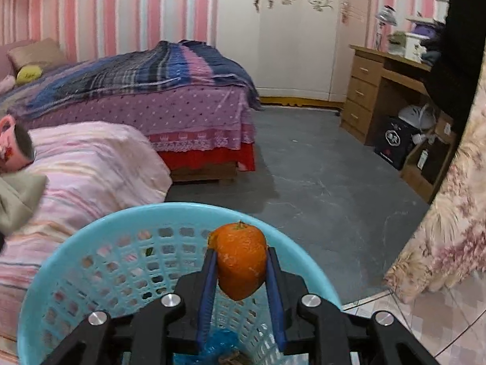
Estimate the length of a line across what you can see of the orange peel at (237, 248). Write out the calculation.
Real size: about 3.6 cm
Edges: (229, 223), (252, 294)
Apparent size = sqrt((252 - 229)^2 + (294 - 223)^2) = 75 px
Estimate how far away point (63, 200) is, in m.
0.250
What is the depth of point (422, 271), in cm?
51.8
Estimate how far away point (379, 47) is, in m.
1.726
